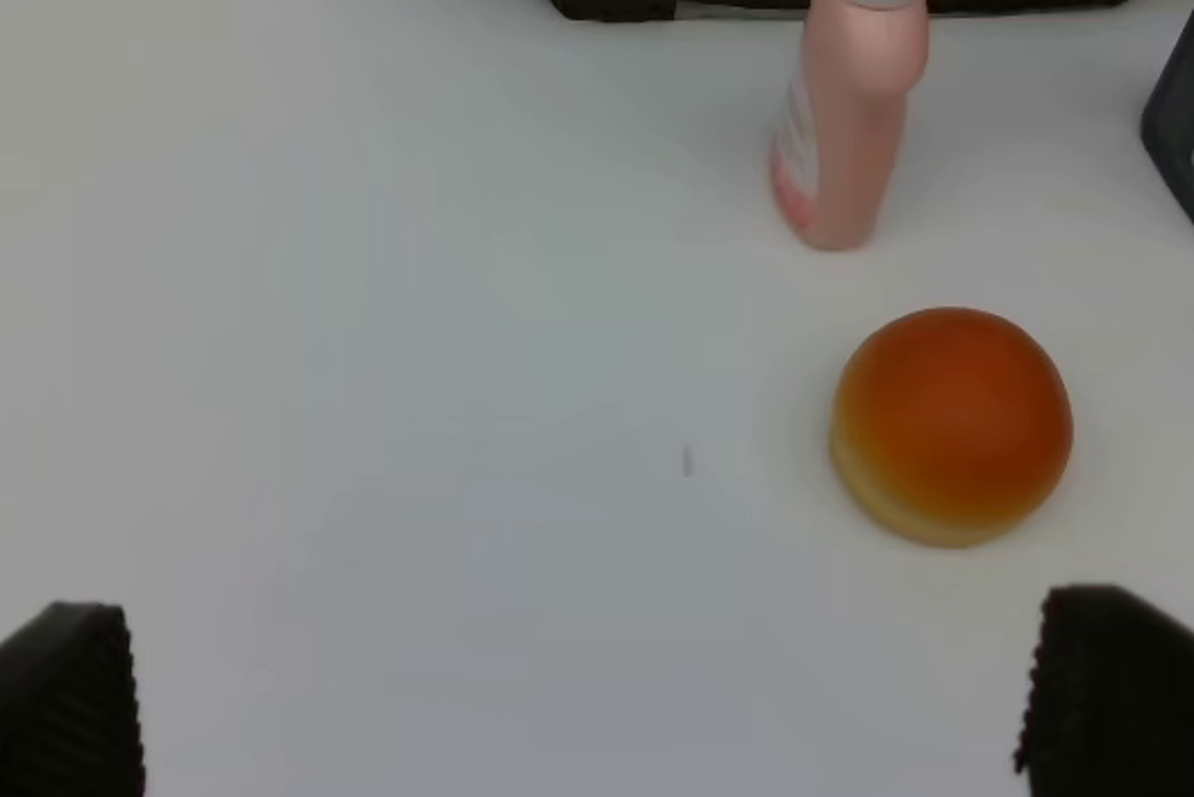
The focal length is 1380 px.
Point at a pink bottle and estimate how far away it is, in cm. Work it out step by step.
Position in the image: (865, 32)
Endpoints: (802, 56), (912, 84)
Apparent size = √((912 − 802)² + (84 − 56)²) = 114 px
Actual size ≈ 3.5 cm
Distance from the camera = focal length × actual size ÷ apparent size = 1380 × 3.5 ÷ 114 = 42.4 cm
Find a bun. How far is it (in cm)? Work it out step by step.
Position in the image: (952, 409)
Endpoints: (951, 309), (951, 546)
Apparent size = 546 − 309 = 237 px
Actual size ≈ 6.9 cm
Distance from the camera = focal length × actual size ÷ apparent size = 1380 × 6.9 ÷ 237 = 40.2 cm
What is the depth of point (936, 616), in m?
0.404
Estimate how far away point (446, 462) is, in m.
0.432
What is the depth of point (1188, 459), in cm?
43.5
